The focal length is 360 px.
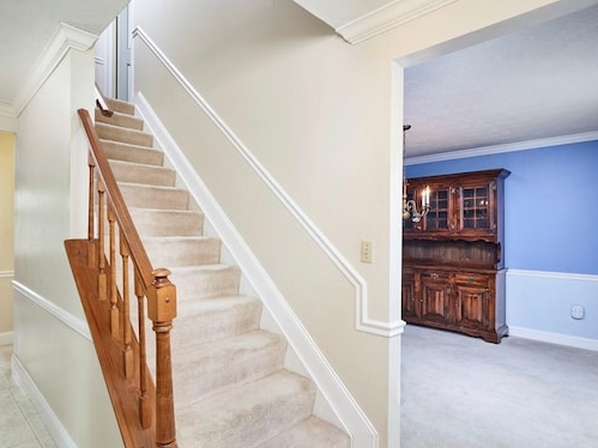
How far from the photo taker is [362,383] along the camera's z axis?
192 cm

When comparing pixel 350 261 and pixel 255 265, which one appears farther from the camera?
pixel 255 265

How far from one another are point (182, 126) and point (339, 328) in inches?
90.7

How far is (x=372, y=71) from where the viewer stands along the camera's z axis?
6.21 ft

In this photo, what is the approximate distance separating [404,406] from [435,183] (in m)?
3.24

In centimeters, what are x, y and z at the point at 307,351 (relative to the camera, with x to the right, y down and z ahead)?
(4, 75, 215)

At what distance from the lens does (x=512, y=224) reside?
489 cm

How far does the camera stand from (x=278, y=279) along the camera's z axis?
2360 millimetres

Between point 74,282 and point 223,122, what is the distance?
1.61m

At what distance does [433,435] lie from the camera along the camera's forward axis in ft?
7.81

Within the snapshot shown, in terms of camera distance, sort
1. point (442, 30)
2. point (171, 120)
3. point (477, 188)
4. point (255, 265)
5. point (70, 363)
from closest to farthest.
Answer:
point (442, 30) < point (70, 363) < point (255, 265) < point (171, 120) < point (477, 188)

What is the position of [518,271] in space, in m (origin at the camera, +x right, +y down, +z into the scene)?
(2.77, 0.61, 4.86)

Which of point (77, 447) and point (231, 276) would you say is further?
point (231, 276)

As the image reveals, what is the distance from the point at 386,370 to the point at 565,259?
3855mm

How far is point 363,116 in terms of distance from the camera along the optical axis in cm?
192

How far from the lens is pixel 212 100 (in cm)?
297

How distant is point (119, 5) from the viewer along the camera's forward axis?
5.34 feet

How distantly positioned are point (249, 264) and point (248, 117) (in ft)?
3.48

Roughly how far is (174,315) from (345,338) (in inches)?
44.4

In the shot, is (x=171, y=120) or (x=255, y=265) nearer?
(x=255, y=265)

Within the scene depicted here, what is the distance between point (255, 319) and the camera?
2394 mm

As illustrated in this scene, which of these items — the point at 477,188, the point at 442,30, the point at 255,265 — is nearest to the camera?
the point at 442,30

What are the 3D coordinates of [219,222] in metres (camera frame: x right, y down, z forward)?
(-0.62, -0.01, 2.80)
